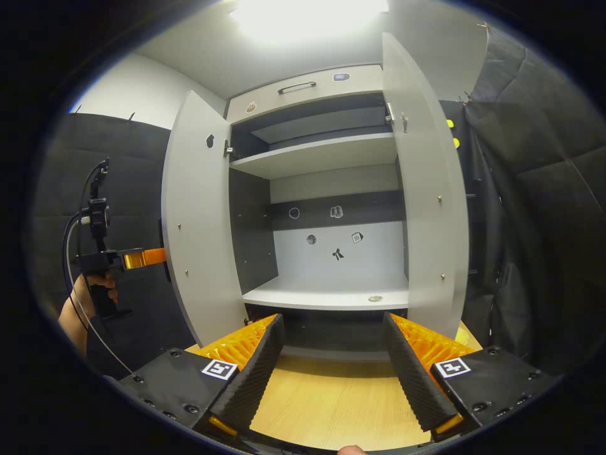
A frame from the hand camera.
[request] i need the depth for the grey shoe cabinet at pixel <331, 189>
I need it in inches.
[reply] About 31.3 in
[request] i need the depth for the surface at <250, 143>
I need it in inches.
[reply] About 27.1 in
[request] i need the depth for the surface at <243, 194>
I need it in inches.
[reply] About 26.4 in
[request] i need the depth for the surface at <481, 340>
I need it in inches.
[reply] About 24.3 in
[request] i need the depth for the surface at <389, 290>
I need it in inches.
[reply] About 21.4 in
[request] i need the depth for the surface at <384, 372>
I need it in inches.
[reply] About 18.9 in
